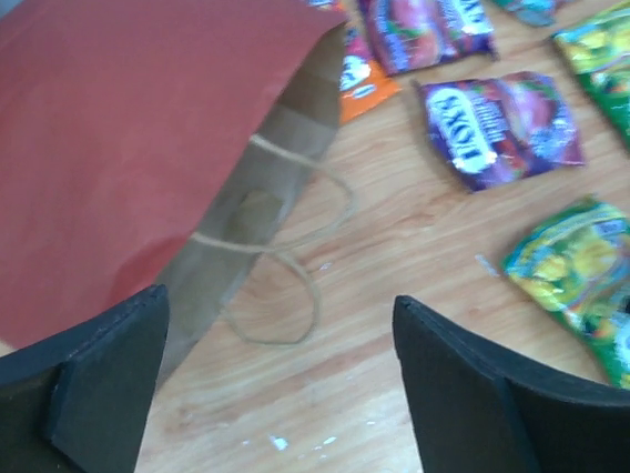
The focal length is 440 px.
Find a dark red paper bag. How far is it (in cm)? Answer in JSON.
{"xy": [87, 131], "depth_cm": 28.3}
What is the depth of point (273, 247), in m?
0.417
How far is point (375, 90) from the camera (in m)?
0.467
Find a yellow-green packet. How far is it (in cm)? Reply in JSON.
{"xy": [571, 263], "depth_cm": 38.8}
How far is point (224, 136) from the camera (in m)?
0.275
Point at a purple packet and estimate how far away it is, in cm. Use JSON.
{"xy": [505, 130], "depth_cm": 43.4}
